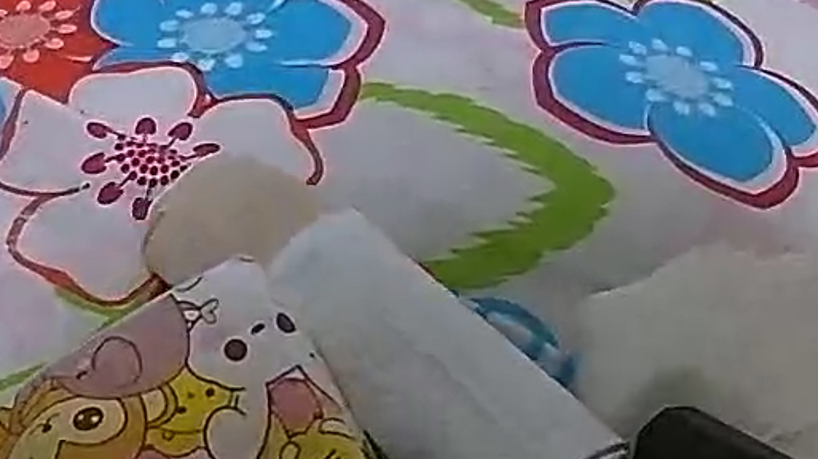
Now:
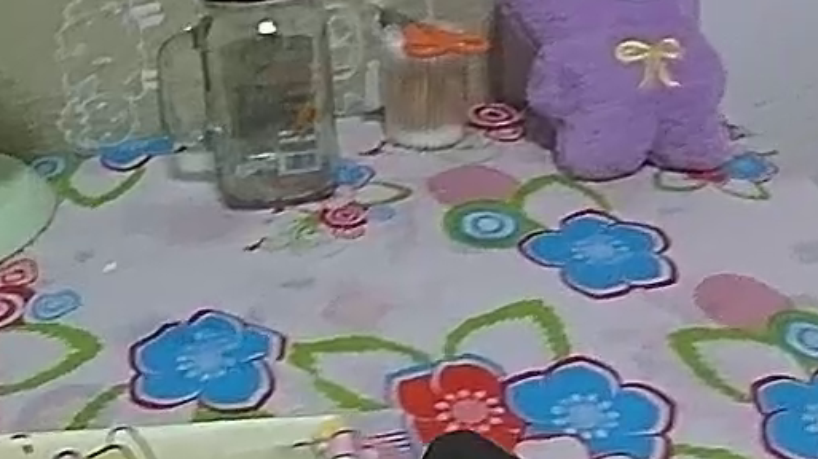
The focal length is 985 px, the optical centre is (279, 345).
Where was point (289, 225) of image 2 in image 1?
out of view
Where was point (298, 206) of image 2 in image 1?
out of view
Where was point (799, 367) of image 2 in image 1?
out of view
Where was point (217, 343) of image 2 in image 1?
out of view
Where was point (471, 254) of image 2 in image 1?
out of view
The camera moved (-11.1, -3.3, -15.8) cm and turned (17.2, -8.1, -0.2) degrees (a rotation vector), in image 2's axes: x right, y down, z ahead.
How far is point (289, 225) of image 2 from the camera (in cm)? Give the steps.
Match in image 1: out of view, so can't triangulate
Estimated depth ≈ 56.4 cm
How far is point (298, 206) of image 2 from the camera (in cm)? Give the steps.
Match in image 1: out of view, so can't triangulate
Estimated depth ≈ 58.5 cm
